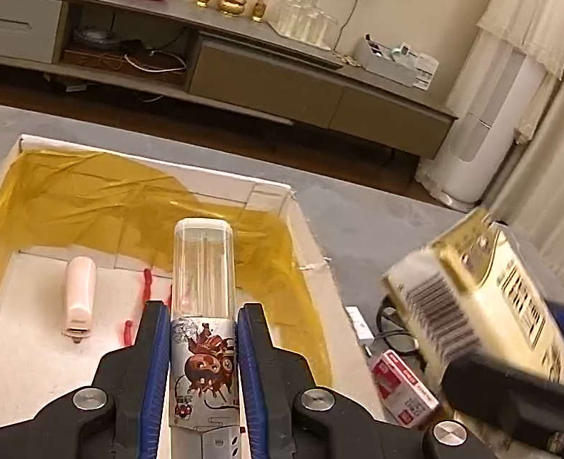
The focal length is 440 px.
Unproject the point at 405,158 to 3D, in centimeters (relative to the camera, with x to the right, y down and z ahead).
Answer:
(62.6, -34.4, 212.9)

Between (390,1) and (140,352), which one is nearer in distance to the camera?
(140,352)

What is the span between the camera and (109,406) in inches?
2.94

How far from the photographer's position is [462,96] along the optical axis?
1882 millimetres

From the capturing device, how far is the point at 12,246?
317mm

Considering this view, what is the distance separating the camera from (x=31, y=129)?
19.41 inches

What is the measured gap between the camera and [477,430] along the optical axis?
10.8 cm

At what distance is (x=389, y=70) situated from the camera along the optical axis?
1.875 metres

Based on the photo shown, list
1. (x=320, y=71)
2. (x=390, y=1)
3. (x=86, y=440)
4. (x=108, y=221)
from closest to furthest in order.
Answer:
(x=86, y=440) < (x=108, y=221) < (x=320, y=71) < (x=390, y=1)

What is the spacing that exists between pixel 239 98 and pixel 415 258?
1.526 metres

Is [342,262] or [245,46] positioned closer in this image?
[342,262]

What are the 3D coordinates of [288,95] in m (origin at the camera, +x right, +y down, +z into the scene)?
(0.034, -0.494, 1.584)

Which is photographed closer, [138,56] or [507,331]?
[507,331]

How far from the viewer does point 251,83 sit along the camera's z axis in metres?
1.521

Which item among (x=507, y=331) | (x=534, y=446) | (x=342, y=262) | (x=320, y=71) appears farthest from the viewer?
(x=320, y=71)

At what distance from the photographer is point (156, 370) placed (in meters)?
0.090

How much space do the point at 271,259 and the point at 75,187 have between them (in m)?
0.173

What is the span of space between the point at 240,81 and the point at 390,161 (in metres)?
0.946

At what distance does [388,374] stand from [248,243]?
172 mm

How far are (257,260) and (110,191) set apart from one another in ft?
0.468

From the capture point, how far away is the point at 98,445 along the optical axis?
0.226 ft

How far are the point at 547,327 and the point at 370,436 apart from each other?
3.66 inches

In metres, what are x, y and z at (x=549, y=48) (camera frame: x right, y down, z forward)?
(1.227, -0.751, 1.565)
